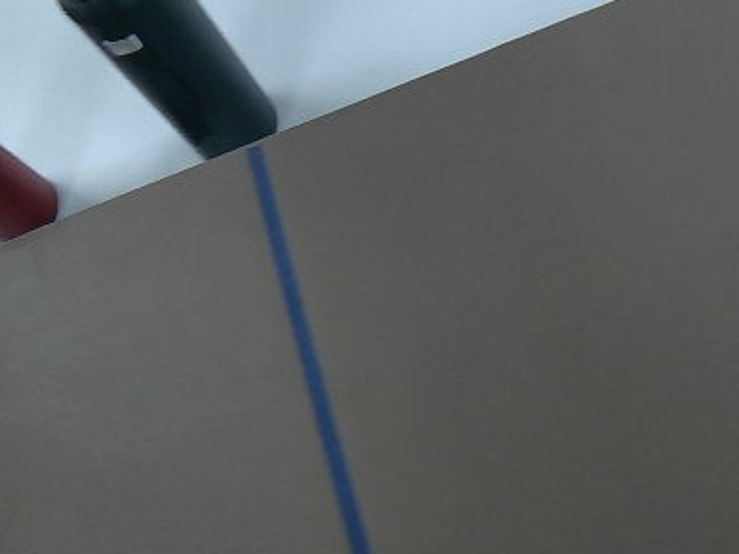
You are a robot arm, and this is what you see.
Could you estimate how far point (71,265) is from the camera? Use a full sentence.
In this image, the depth of point (71,265) is roughly 55.4cm.
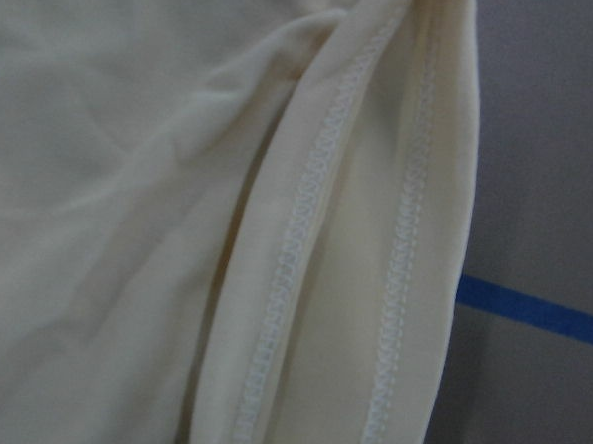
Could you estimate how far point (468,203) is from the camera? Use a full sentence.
In this image, the depth of point (468,203) is roughly 14.9cm.
